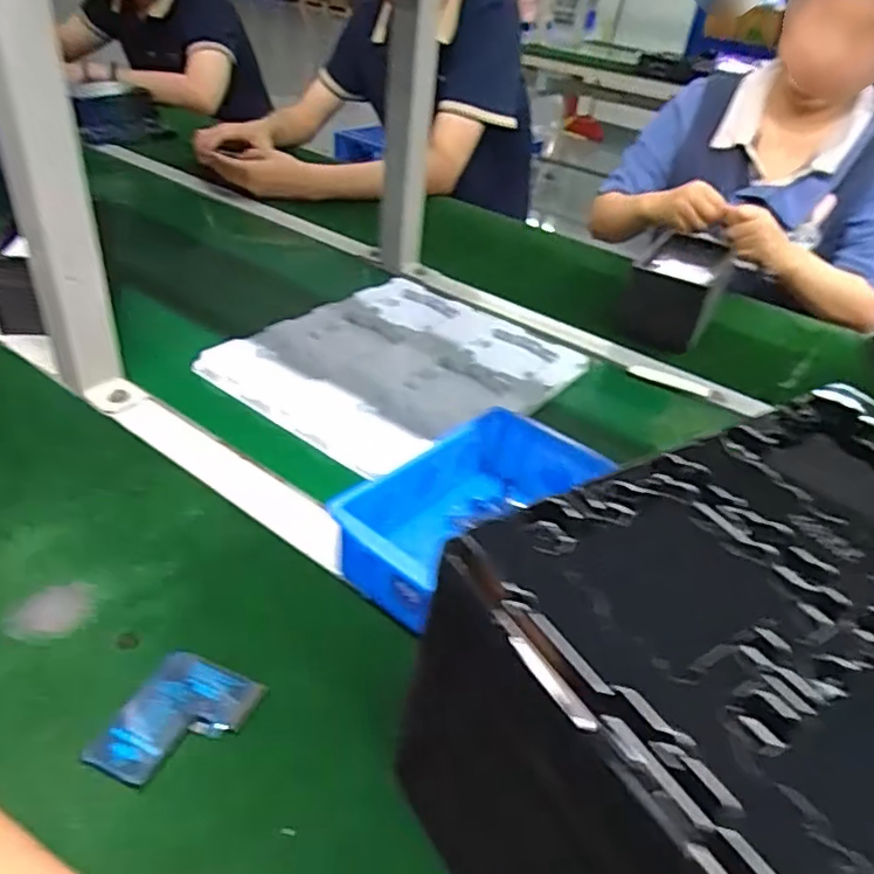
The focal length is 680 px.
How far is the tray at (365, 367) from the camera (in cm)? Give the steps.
Opposite edges: (194, 372), (587, 357)
Physical span ≈ 41.1 cm
Span in the image = √((587 − 194)² + (372 − 357)²) = 393 px
Distance from the camera = focal length × physical span ÷ span in the image = 680 × 41.1 ÷ 393 = 71.1 cm
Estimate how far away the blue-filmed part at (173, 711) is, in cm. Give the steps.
Opposite edges: (225, 668), (121, 783)
Physical span ≈ 8.5 cm
Span in the image = √((225 − 121)² + (783 − 668)²) = 155 px
Distance from the camera = focal length × physical span ÷ span in the image = 680 × 8.5 ÷ 155 = 37.3 cm
